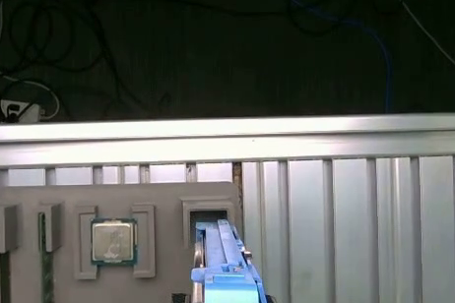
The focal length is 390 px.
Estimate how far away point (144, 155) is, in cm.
33.1
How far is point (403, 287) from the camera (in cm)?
34.1
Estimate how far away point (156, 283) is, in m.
0.321
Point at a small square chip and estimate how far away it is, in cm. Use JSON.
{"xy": [113, 237], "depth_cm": 30.9}
